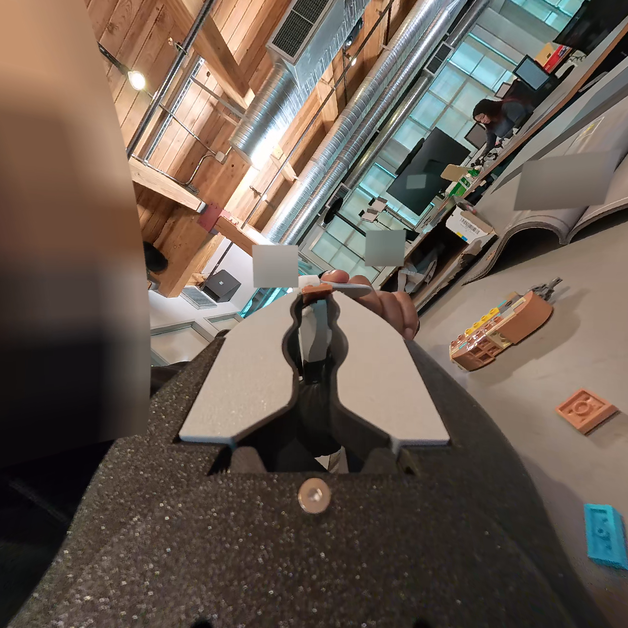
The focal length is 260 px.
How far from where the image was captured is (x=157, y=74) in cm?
228.2

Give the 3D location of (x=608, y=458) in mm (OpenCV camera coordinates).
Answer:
(110, 54, 98)

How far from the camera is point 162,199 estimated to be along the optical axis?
3.211m

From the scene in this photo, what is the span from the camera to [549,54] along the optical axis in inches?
141.76

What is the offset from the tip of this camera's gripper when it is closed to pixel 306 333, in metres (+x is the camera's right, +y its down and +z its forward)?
(-0.004, 0.022, 0.022)

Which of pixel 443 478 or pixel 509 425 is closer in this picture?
pixel 443 478

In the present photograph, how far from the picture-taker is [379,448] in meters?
0.061

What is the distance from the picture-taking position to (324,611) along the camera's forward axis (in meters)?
0.038

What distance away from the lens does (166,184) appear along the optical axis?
2629 millimetres

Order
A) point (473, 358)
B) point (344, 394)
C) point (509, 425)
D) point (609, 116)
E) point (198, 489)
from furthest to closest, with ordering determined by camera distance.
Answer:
1. point (609, 116)
2. point (473, 358)
3. point (509, 425)
4. point (344, 394)
5. point (198, 489)

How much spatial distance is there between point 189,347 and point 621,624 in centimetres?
350.0

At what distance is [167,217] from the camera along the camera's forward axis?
346.8 centimetres

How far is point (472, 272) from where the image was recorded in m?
0.365

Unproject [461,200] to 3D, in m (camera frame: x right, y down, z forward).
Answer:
(0.290, -0.224, 0.518)

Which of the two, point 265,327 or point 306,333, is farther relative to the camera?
point 306,333

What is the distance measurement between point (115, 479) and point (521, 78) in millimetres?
3872

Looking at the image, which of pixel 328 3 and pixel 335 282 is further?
pixel 328 3

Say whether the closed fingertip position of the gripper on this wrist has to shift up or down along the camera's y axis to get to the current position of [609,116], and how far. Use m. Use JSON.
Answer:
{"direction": "up", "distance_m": 0.164}

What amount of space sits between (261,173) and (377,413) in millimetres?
5036

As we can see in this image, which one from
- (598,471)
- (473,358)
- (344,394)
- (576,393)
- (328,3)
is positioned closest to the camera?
(344,394)

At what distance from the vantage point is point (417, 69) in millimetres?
4832

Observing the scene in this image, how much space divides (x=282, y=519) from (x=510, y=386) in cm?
17.5

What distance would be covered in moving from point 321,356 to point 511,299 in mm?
151

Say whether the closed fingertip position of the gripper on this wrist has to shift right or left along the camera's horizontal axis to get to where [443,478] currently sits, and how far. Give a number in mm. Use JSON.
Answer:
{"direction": "right", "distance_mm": 28}

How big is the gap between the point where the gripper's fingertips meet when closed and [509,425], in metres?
0.130

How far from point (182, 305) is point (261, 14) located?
11.117 ft

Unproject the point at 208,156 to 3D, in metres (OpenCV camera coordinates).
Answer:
(-1.319, -1.959, 3.285)
